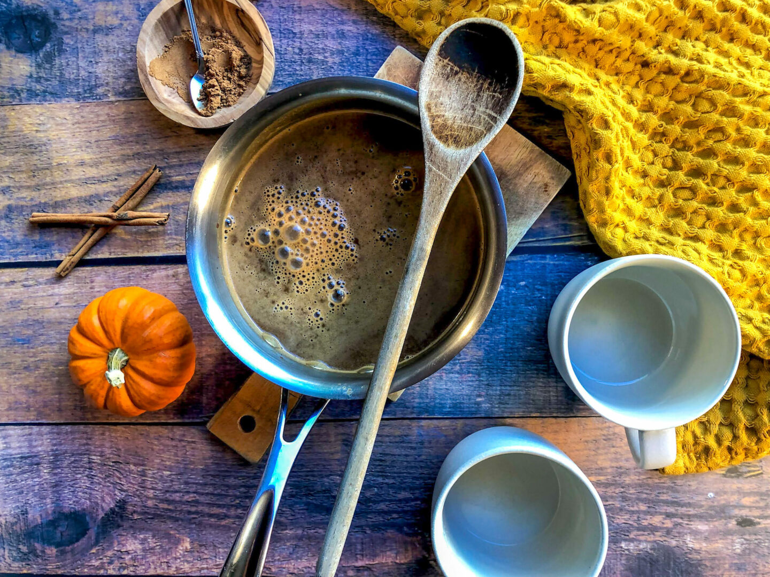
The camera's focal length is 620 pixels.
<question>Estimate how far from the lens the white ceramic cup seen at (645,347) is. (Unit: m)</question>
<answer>0.357</answer>
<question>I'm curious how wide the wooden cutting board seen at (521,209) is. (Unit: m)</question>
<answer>0.126</answer>
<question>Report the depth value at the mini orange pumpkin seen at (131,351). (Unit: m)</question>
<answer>0.344</answer>
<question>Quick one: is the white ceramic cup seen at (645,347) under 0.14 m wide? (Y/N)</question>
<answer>Y.</answer>
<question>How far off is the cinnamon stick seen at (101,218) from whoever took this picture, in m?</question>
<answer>0.365</answer>
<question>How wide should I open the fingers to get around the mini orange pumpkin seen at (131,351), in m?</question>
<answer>0.069</answer>
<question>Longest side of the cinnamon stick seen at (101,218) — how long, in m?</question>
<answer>0.081</answer>
